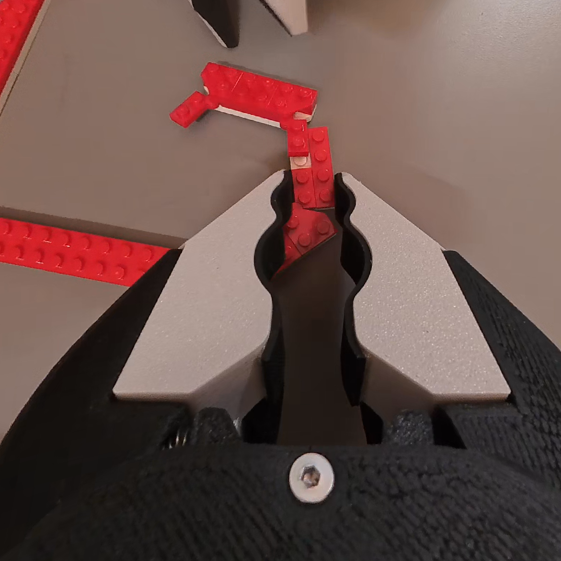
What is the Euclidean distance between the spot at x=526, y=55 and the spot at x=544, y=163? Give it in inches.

2.0 inches

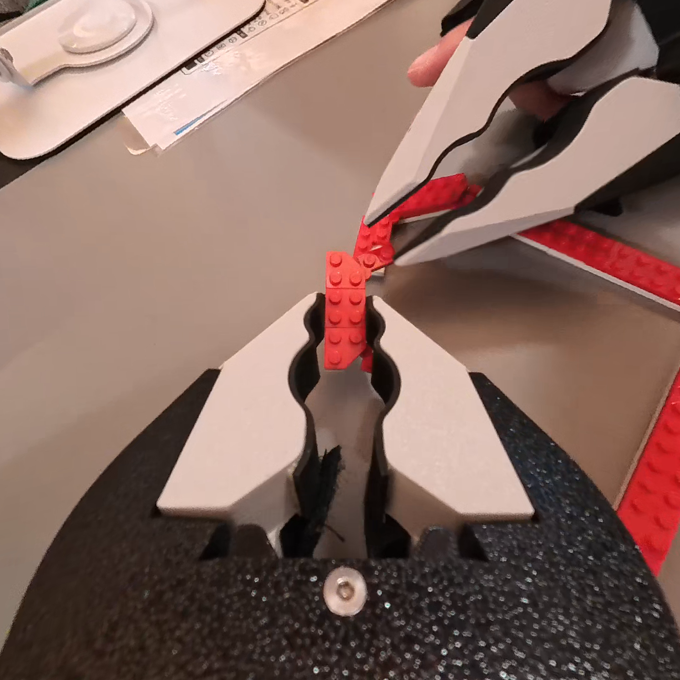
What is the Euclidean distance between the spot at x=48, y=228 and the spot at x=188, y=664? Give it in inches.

10.2 inches

